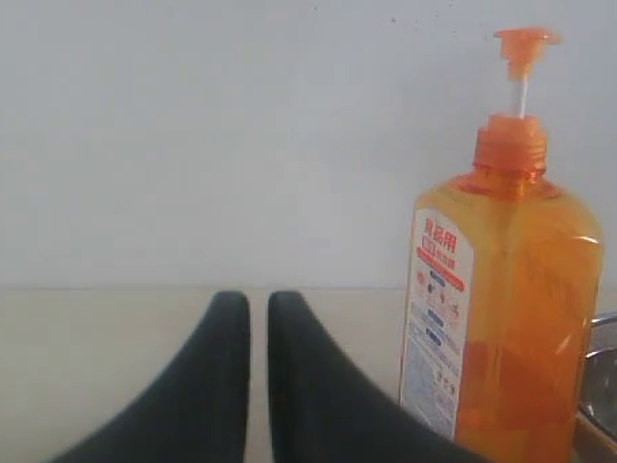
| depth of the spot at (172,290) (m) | 0.696 |
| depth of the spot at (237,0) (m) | 0.609 |
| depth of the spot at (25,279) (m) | 0.688 |
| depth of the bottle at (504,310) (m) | 0.353 |
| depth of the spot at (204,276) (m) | 0.705 |
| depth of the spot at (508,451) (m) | 0.384 |
